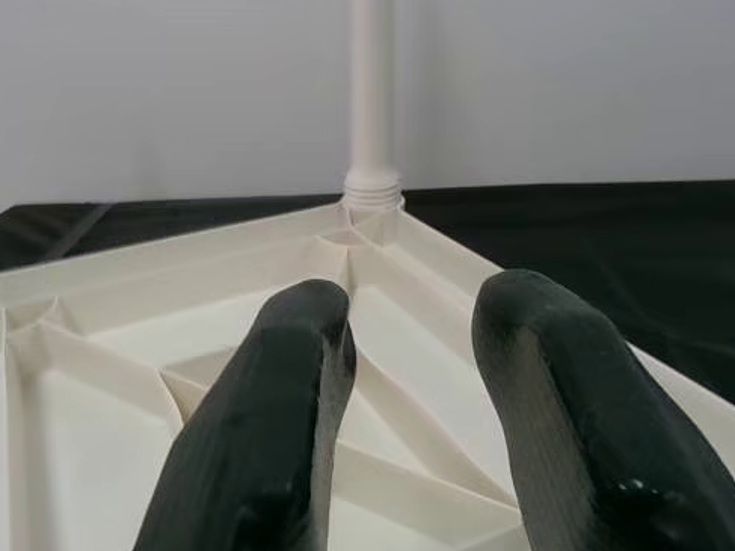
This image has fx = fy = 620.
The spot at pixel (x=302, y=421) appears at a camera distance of 6.2 cm.
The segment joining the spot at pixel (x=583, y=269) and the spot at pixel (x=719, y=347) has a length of 11.4 cm.
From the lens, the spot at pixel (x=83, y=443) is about 27.9 cm away.
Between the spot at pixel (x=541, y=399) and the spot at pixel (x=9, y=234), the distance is 56.9 cm.
